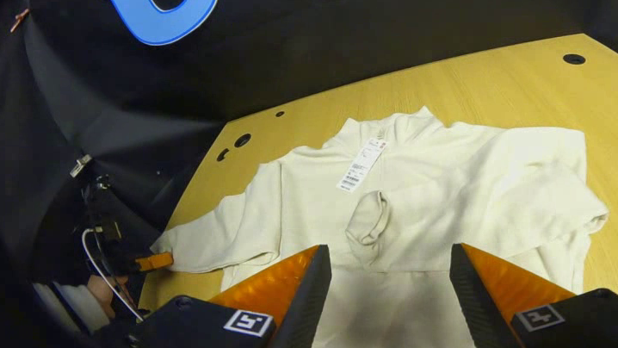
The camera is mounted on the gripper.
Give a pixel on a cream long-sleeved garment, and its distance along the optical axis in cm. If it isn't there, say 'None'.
(429, 203), 32.9 cm
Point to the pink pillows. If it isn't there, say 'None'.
None
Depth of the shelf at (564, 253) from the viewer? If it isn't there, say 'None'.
None
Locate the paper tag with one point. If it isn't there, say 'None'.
(360, 167)
